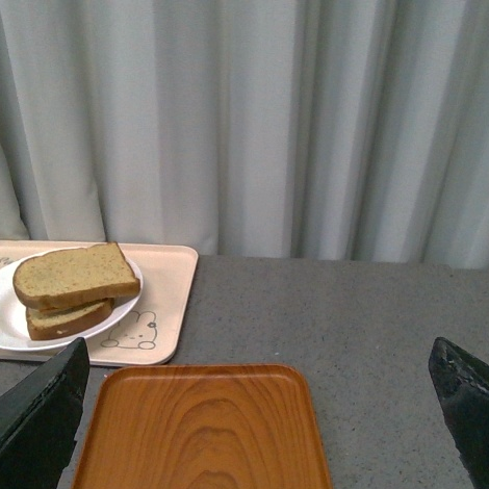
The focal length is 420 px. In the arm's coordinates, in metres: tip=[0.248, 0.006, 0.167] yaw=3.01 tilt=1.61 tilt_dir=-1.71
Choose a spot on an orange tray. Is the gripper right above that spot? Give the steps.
Orange tray: pixel (203, 432)
Spot straight below the gripper: below the picture
Gap right in the picture: about -0.029 m
Gap up in the picture: about 0.195 m
Picture right, in the arm's axes = (cos(yaw), sin(yaw)) = (cos(3.01), sin(3.01)) = (-0.991, 0.131)
Picture up, in the arm's axes = (-sin(yaw), cos(yaw)) = (-0.131, -0.991)
Move = gap right * picture right + gap up * picture up = -0.029 * (-0.991, 0.131) + 0.195 * (-0.131, -0.991) = (0.003, -0.197) m
New position = tip + move = (0.248, 0.006) + (0.003, -0.197) = (0.251, -0.191) m
Length of the move = sqrt(0.003^2 + (-0.197)^2) = 0.197 m
Lined up (within 0.02 m)? 0.197 >= 0.02, so no
